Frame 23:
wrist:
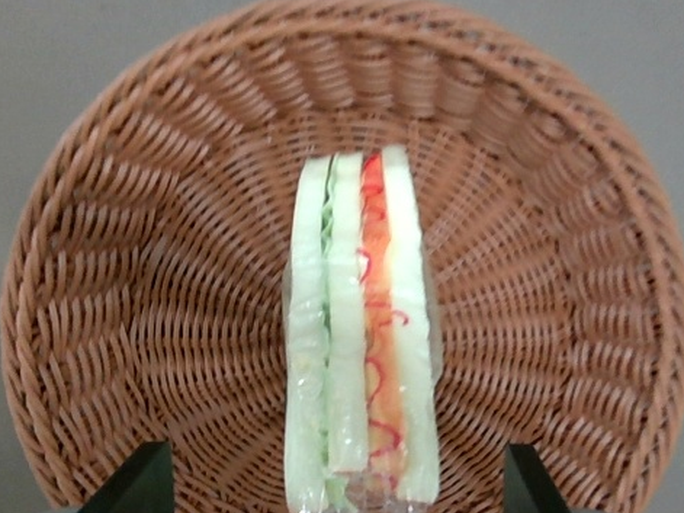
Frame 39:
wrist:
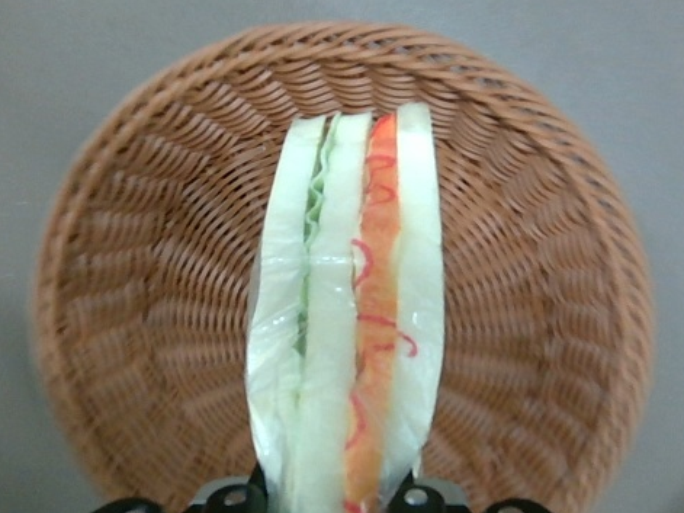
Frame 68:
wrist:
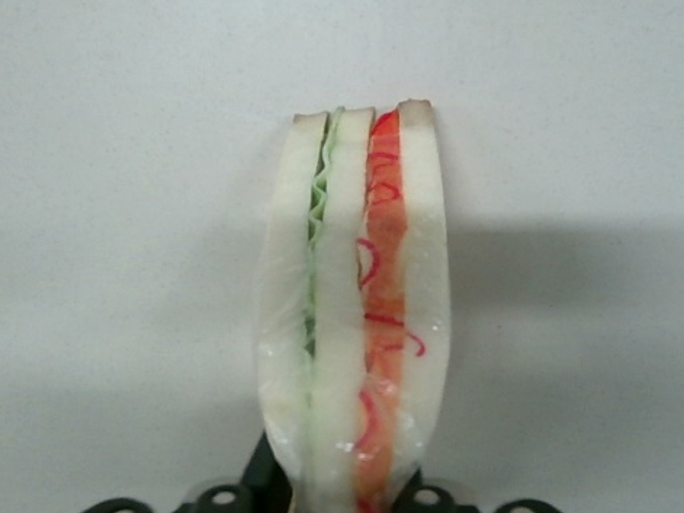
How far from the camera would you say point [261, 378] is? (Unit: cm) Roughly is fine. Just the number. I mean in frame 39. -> 13
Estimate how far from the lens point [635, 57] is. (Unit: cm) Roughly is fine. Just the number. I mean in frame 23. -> 27
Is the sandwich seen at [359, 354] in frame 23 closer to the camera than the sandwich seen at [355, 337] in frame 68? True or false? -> False
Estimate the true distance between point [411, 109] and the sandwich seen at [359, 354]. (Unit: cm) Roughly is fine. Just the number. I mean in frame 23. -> 13
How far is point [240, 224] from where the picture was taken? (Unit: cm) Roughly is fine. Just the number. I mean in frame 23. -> 27
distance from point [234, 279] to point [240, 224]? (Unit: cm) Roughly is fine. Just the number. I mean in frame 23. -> 3
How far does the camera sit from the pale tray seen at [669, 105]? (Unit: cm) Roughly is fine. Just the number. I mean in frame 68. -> 18
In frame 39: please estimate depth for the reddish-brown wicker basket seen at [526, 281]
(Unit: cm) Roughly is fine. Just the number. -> 29
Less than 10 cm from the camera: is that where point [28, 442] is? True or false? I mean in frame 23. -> False
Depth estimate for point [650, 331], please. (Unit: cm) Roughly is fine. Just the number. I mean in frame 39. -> 24
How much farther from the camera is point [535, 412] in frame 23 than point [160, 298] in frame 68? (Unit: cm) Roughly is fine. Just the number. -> 6
